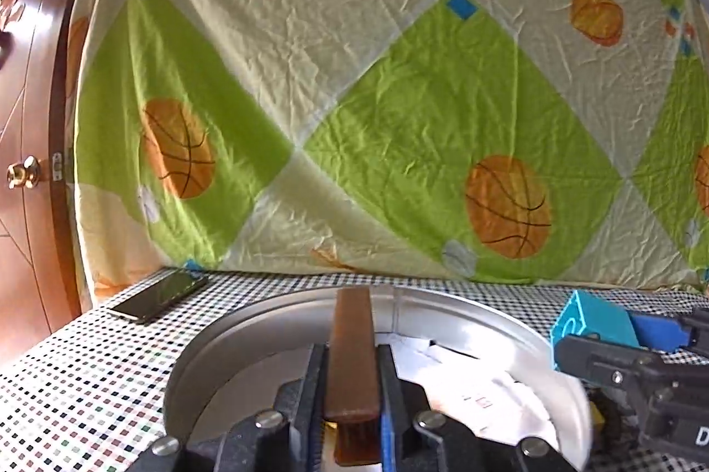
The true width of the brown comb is 0.016 m.
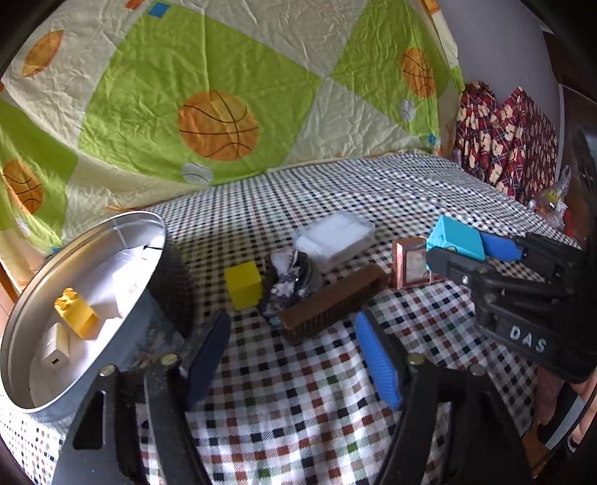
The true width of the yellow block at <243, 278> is 0.028 m.
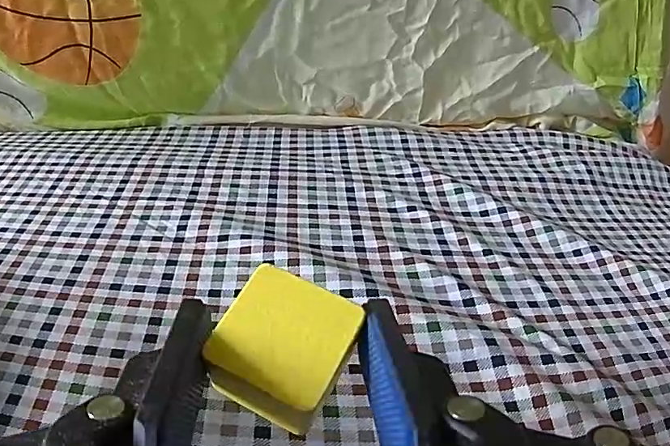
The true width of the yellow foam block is 0.029 m.
